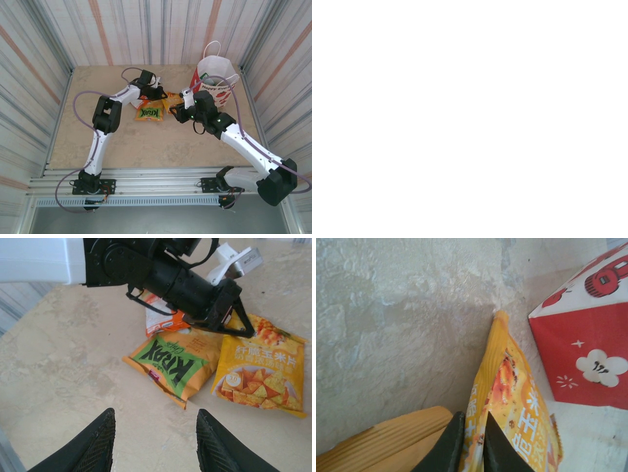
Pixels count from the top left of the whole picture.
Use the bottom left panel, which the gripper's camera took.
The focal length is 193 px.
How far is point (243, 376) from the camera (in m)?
0.277
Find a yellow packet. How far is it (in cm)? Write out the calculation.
Pixel: (263, 370)
Edge pixels: (220, 353), (303, 372)
Size in pixels = √((303 - 220)² + (372 - 353)²) = 85 px
Real size ≈ 12.6 cm
Distance = focal length × real size / size in pixels = 193 × 12.6 / 85 = 28.6 cm
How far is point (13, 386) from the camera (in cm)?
45.6
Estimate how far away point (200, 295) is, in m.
0.262
